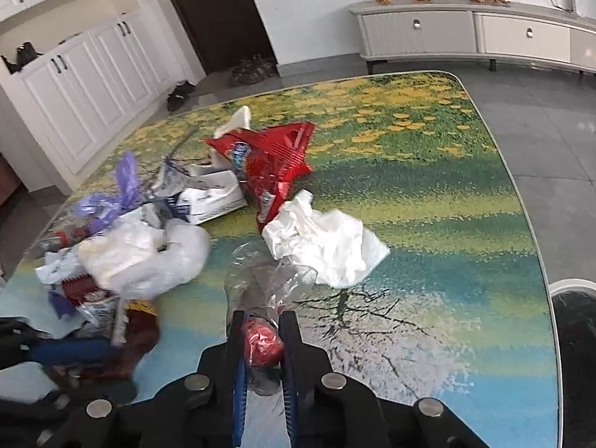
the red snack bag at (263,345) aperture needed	1.2cm.
